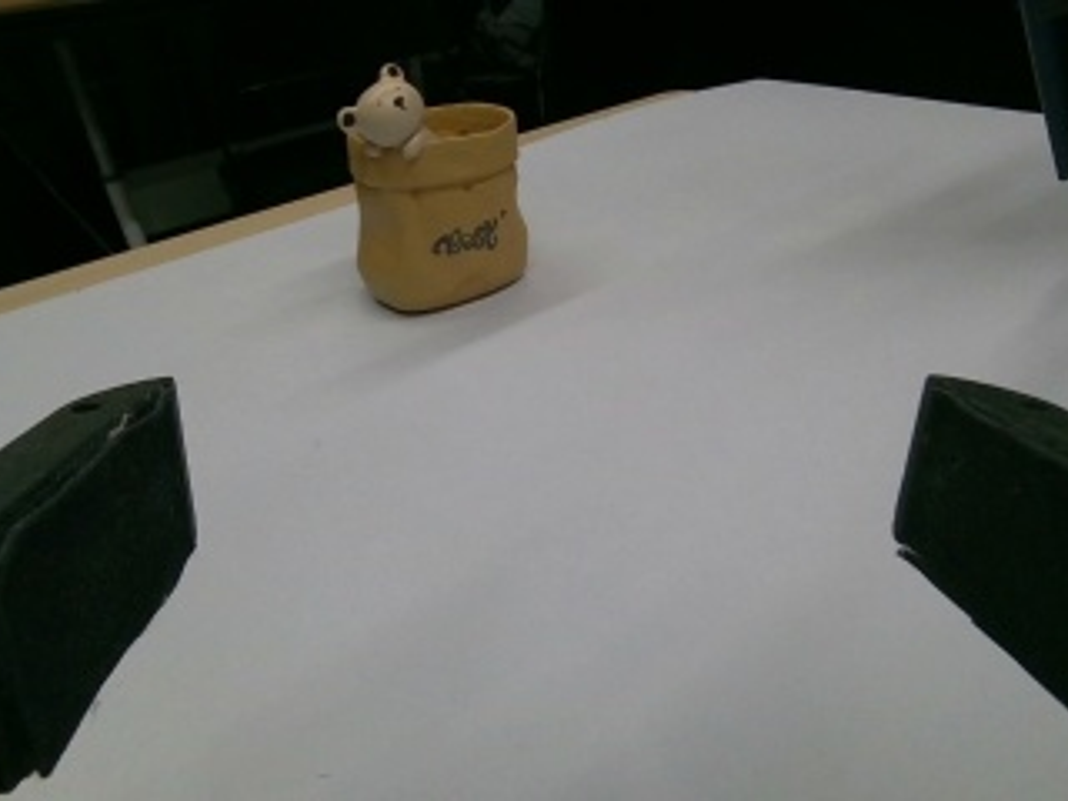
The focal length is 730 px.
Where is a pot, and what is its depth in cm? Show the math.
Pixel: (435, 201)
Edges: (358, 195), (514, 173)
Span in pixels = √((514 − 358)² + (195 − 173)²) = 158 px
True span ≈ 7.0 cm
Depth = focal length × true span ÷ span in pixels = 730 × 7.0 ÷ 158 = 32.3 cm
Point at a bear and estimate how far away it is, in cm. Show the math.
Pixel: (382, 115)
Edges: (364, 141), (416, 89)
Span in pixels = √((416 − 364)² + (141 − 89)²) = 74 px
True span ≈ 2.9 cm
Depth = focal length × true span ÷ span in pixels = 730 × 2.9 ÷ 74 = 28.6 cm
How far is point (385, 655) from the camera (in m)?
0.187
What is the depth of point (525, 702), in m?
0.172
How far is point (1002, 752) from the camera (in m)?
0.153
